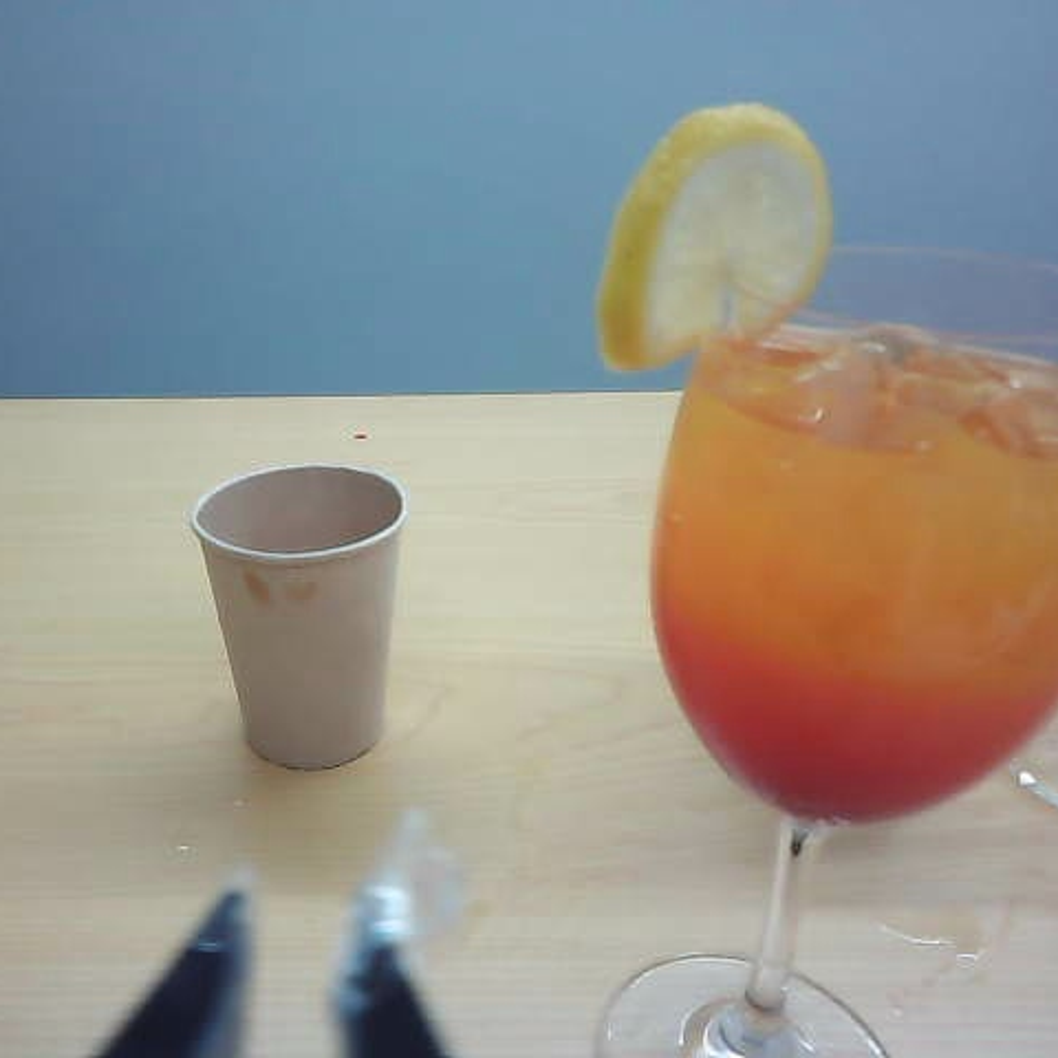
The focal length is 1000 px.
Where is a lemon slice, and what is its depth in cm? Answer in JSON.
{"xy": [717, 232], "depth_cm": 16.9}
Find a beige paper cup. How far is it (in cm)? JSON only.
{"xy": [305, 607], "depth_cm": 32.4}
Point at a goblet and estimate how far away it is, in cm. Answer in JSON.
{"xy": [871, 640], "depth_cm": 15.6}
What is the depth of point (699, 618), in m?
0.173
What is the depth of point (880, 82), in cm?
63.6
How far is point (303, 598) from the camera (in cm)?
32.1
